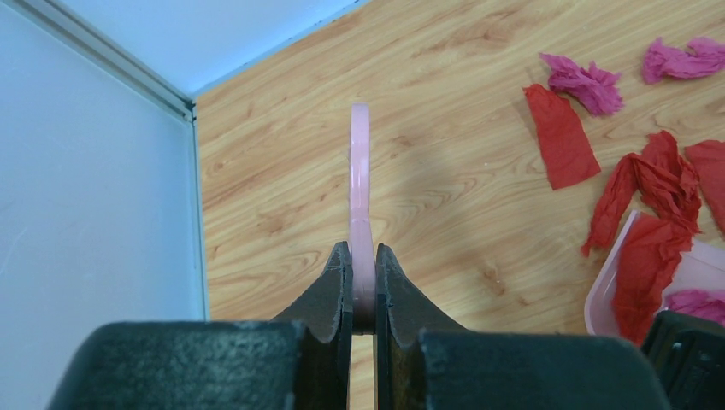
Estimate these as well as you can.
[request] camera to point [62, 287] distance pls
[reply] 0.356 metres
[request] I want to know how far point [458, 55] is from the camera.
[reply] 0.435 metres
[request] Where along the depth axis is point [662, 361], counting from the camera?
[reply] 0.143 metres
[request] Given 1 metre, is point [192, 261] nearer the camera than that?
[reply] yep
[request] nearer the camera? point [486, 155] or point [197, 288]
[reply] point [486, 155]
